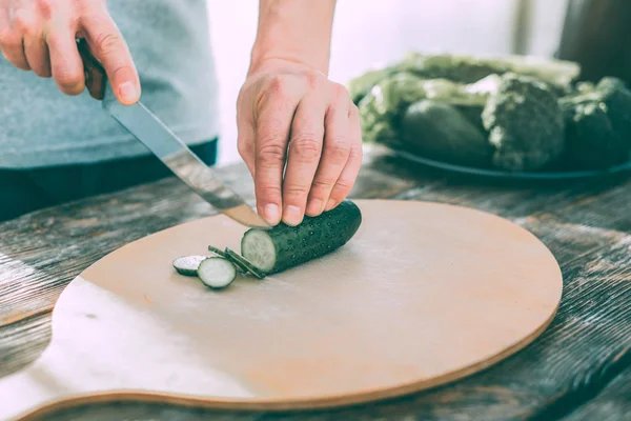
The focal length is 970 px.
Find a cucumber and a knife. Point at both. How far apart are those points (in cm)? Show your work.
Cucumber: at (301, 239), depth ≈ 91.3 cm
Knife: at (167, 146), depth ≈ 93.5 cm
Offset in the image plane ≈ 15.7 cm
Depth offset = 93.5 - 91.3 = 2.2 cm
Straight-line distance = √(offset in the image plane² + depth offset²) = √(15.7² + 2.2²) = 15.9 cm
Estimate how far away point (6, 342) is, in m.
0.797
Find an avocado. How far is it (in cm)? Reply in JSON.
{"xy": [444, 135], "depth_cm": 116.9}
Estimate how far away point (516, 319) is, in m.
0.810
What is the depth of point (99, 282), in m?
0.877
